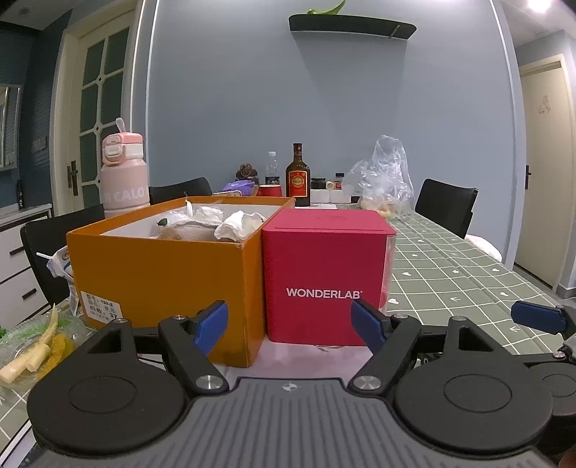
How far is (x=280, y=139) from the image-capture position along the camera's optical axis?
1.152 meters

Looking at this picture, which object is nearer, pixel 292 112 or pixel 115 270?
pixel 115 270

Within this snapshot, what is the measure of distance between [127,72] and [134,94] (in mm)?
154

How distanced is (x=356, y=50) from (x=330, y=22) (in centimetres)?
18.6

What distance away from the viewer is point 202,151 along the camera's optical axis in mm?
1188

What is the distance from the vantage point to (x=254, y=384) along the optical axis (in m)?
0.061

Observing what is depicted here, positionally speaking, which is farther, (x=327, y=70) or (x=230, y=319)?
(x=327, y=70)

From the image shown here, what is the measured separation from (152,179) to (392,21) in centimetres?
138.5

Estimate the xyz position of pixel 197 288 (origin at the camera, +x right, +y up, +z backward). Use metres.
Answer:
(-0.071, -0.037, -0.201)

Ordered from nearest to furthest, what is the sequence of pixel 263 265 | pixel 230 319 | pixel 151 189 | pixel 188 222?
pixel 230 319, pixel 263 265, pixel 188 222, pixel 151 189

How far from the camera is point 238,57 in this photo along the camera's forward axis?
104.7cm

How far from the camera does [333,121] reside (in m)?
1.112

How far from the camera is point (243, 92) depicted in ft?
3.603

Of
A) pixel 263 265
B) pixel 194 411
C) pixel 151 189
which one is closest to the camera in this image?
pixel 194 411

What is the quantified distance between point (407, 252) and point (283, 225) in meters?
0.371

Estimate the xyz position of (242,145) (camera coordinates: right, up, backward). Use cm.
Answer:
(-20.9, 43.5, -117.0)

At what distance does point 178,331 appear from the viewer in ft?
0.285

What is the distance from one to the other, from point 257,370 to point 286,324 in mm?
55

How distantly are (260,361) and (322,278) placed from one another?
0.097m

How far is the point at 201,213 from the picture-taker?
409mm

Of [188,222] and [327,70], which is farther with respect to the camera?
[327,70]

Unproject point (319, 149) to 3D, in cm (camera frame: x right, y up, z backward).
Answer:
(13.8, 40.7, -115.4)

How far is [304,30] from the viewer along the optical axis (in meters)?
0.990
